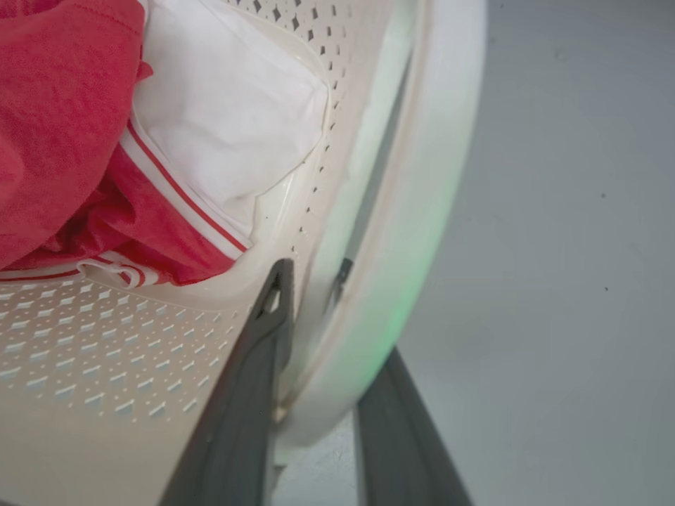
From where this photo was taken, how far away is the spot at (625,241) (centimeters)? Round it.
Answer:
24cm
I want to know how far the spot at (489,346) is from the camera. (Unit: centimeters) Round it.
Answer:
25cm
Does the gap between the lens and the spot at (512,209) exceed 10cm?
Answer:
Yep
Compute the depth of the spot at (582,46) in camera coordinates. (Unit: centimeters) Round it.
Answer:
23cm
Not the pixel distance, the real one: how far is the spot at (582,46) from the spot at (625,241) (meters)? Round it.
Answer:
0.13m
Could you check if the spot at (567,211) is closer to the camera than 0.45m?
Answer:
Yep
